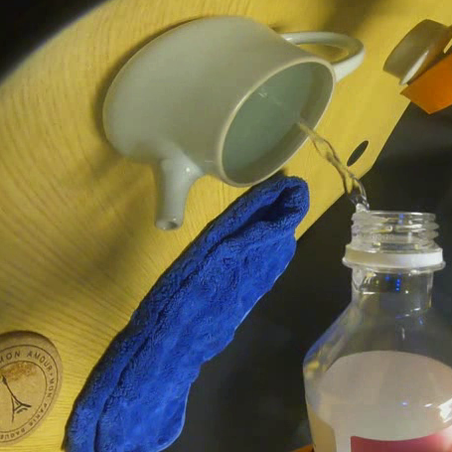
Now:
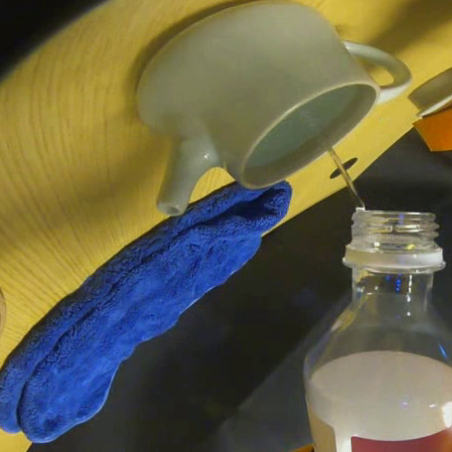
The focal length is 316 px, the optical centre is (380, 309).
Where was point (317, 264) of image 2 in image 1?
hidden
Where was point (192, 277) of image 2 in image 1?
[236, 289]
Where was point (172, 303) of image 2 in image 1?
[223, 318]
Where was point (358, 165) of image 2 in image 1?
[371, 147]
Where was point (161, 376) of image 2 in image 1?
[235, 390]
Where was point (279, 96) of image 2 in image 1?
[228, 96]
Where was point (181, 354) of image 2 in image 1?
[250, 365]
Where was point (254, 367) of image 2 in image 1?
hidden
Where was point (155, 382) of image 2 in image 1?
[231, 397]
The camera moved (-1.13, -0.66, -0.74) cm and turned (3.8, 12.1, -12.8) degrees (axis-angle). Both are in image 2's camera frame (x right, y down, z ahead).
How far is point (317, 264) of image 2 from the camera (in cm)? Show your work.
Match in image 1: hidden, so can't triangulate
Depth by eye ~ 50.9 cm
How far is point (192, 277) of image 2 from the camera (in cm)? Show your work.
Match in image 1: (236, 289)
Lens distortion: too large to triangulate
Depth by eye ~ 23.4 cm
